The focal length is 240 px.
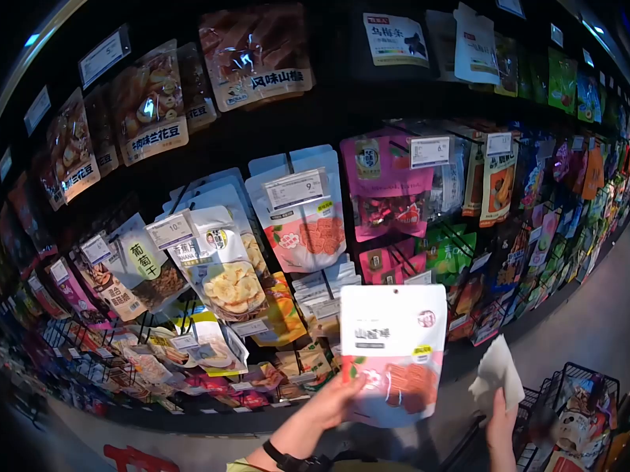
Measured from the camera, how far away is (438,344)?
31.3 cm

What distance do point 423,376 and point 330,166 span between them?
0.391 meters

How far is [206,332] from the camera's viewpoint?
1.784 ft

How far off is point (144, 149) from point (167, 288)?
301mm

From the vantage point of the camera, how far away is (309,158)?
0.426 m

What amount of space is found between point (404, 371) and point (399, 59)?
1.414 feet

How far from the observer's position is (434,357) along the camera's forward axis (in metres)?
0.309

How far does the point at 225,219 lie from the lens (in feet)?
1.122

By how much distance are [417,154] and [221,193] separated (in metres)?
0.314

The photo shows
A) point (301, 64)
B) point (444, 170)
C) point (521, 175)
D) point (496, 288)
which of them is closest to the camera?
point (301, 64)

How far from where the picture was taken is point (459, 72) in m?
0.260

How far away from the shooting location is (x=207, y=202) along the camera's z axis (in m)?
0.387

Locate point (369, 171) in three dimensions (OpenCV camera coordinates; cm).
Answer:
(10.0, -12.1, 43.6)

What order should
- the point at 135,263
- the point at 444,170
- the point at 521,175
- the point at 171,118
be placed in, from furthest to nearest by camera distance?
the point at 521,175
the point at 444,170
the point at 135,263
the point at 171,118

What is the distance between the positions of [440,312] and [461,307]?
82.9 centimetres

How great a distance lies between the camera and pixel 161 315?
0.626 metres

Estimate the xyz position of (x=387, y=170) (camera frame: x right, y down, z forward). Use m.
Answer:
(0.134, -0.122, 0.426)

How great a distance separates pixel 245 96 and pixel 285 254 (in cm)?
31.6

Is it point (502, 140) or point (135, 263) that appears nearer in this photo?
point (502, 140)

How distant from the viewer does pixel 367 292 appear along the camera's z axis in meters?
0.355

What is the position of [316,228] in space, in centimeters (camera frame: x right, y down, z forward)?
(0.4, -1.5, 46.5)

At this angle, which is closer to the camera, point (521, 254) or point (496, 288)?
point (521, 254)

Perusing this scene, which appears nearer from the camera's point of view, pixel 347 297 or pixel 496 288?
pixel 347 297
